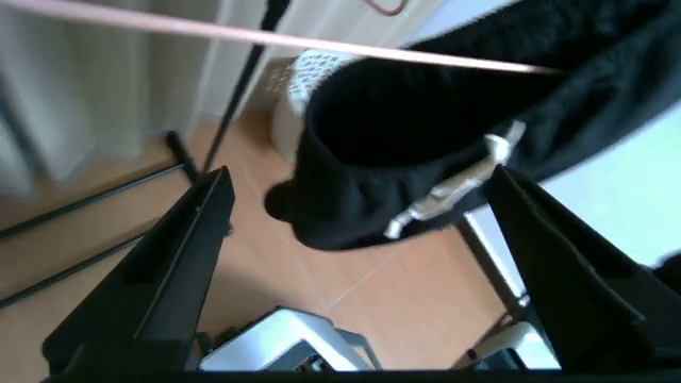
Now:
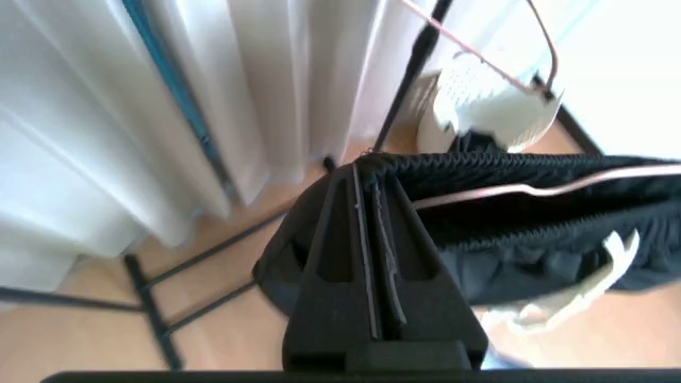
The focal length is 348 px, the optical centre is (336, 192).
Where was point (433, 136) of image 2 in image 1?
[288, 124]
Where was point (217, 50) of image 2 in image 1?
out of view
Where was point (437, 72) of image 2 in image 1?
[293, 58]
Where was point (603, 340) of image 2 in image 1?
[421, 310]
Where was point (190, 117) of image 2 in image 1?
out of view
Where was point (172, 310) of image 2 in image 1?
out of view
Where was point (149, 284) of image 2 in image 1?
out of view
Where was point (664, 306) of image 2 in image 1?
[461, 278]
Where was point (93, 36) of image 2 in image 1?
out of view
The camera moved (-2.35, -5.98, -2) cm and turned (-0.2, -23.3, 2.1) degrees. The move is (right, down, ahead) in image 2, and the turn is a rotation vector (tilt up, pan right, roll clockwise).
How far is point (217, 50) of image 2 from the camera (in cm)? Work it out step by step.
In image 1: out of view, so can't triangulate
Estimated depth ≈ 57.5 cm
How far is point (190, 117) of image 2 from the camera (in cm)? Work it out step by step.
In image 1: out of view, so can't triangulate
Estimated depth ≈ 75.9 cm
